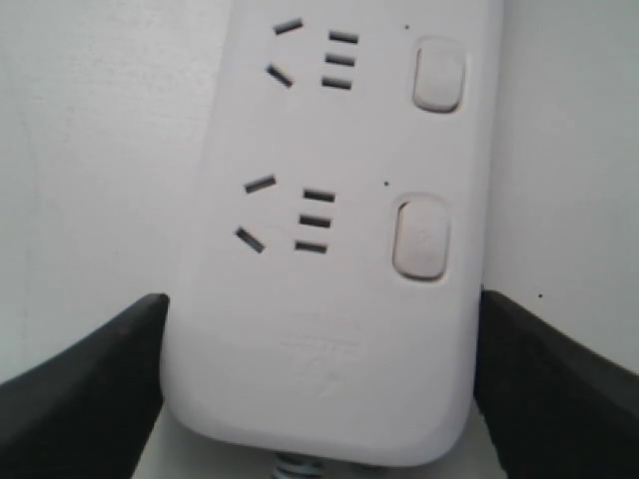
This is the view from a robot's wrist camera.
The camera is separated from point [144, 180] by 142 millimeters.
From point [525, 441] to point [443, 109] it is 72 millimeters.
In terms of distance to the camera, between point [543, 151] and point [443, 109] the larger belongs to point [543, 151].
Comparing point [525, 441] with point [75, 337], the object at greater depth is point [75, 337].
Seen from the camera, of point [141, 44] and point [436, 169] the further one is point [141, 44].
